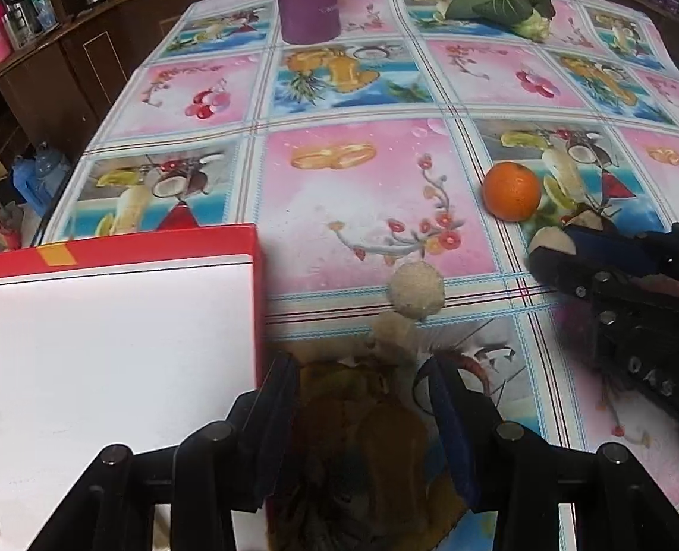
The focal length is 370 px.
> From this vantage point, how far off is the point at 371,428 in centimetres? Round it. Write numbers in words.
fourteen centimetres
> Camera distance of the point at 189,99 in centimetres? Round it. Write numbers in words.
twenty-eight centimetres
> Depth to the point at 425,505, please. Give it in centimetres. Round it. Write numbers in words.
twelve centimetres
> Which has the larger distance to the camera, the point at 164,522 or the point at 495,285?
the point at 495,285
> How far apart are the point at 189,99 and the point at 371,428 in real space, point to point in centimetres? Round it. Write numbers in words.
thirty centimetres
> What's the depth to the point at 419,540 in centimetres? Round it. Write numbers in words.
eleven centimetres
